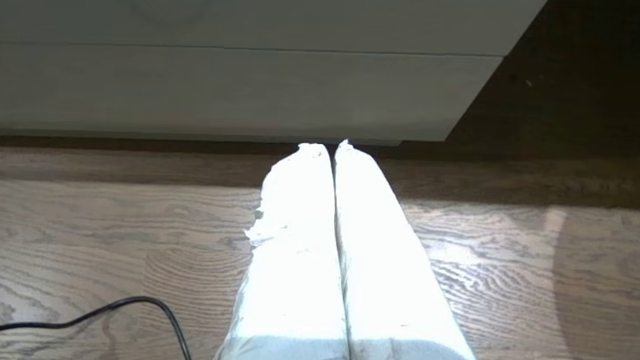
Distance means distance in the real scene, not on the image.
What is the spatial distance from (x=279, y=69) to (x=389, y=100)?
161mm

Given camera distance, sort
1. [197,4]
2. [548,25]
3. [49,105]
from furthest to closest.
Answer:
[548,25], [49,105], [197,4]

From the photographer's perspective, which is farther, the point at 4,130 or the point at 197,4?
the point at 4,130

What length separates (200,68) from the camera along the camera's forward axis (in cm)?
67.2

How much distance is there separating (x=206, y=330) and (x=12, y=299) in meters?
0.314

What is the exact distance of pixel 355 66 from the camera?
66.7 cm

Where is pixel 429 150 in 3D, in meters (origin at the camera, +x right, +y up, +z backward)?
(0.188, 0.049, -0.961)

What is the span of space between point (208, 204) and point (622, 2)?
86.0cm

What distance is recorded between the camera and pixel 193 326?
846 mm

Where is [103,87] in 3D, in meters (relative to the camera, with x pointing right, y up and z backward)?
(-0.279, 0.119, -0.707)

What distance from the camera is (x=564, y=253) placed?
3.030 ft

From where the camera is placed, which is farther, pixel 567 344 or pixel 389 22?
pixel 567 344

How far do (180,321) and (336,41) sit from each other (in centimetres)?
49.5

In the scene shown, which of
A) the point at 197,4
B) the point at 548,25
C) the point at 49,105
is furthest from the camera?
the point at 548,25

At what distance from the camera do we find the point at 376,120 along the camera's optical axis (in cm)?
80.7

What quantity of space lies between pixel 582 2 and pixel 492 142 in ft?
1.151

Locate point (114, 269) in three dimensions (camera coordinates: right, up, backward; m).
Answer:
(-0.327, -0.144, -0.867)

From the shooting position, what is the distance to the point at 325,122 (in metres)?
0.808

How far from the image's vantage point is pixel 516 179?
0.957 meters

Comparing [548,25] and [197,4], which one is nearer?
[197,4]

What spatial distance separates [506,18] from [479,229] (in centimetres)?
43.2

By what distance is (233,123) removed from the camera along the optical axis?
0.813 m

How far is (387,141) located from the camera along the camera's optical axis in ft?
2.970
